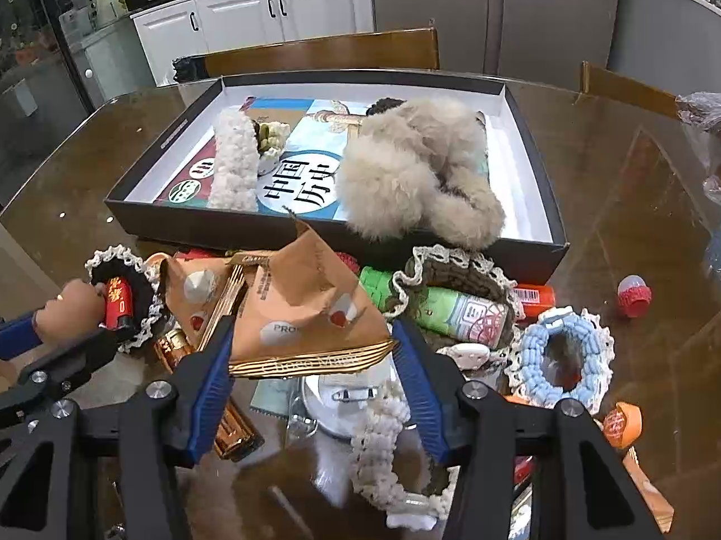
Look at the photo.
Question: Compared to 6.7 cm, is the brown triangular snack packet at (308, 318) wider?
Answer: no

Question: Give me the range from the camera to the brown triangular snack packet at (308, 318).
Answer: 10.1 cm

